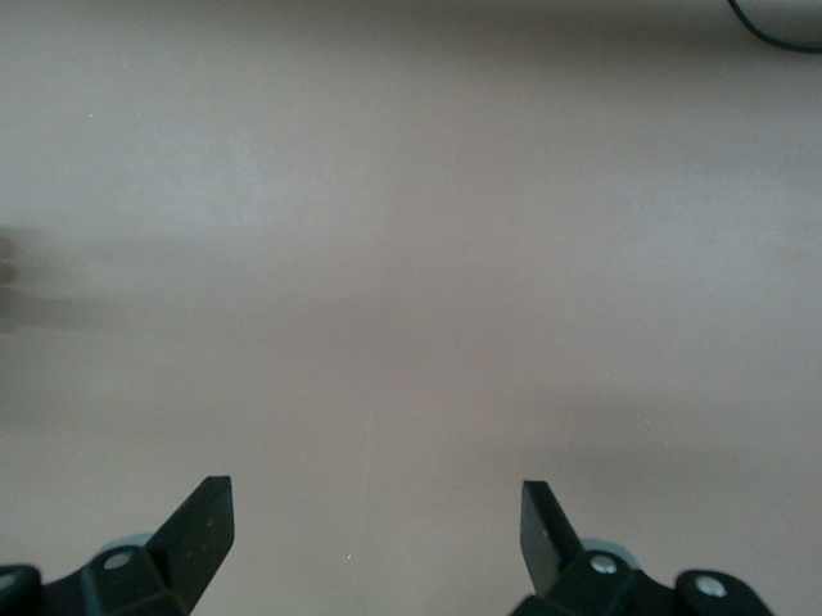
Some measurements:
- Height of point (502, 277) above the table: 0 mm
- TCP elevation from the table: 464 mm
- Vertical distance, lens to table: 622 mm
